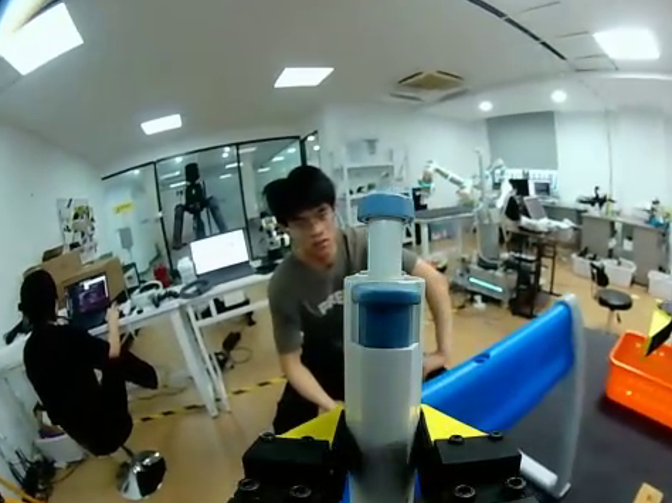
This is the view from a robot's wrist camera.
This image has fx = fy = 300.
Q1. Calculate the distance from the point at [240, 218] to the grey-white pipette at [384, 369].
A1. I get 5.60 m.

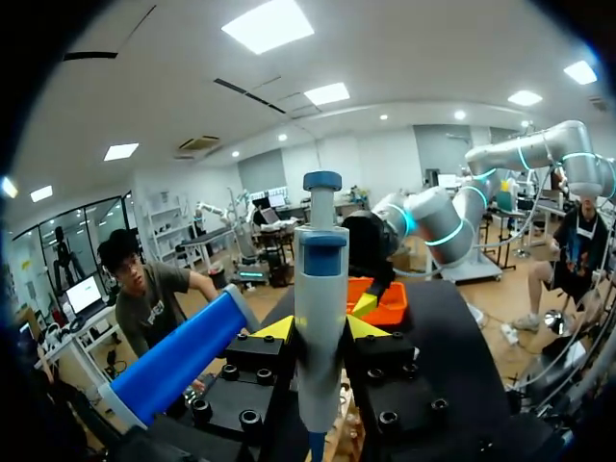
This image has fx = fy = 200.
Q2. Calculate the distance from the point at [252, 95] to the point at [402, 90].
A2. I get 2.36 m.

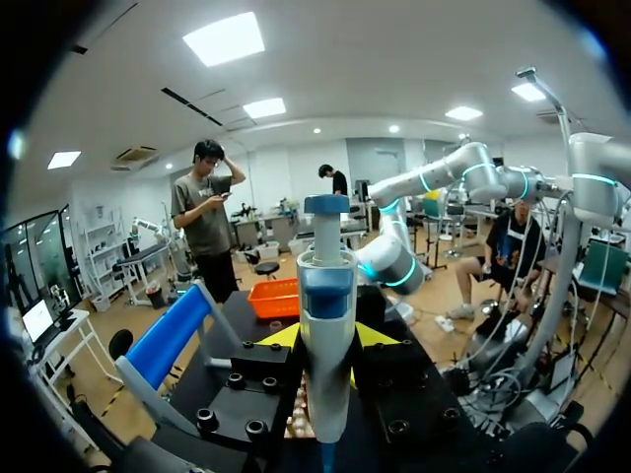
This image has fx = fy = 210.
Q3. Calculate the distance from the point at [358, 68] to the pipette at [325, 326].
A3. I get 2.76 m.

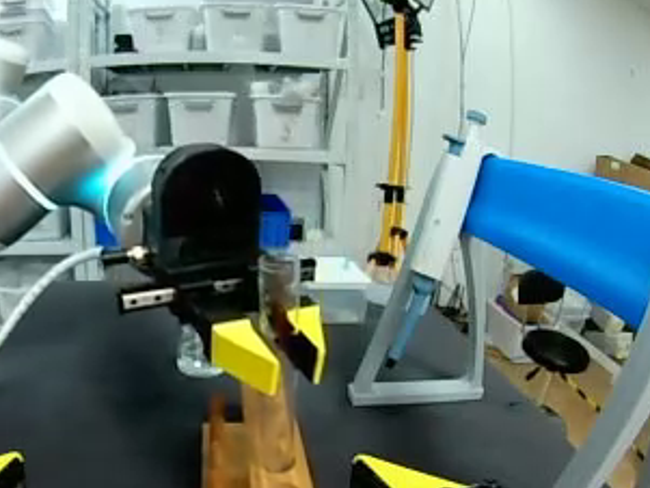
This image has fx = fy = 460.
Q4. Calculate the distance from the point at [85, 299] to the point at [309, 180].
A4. I get 1.91 m.

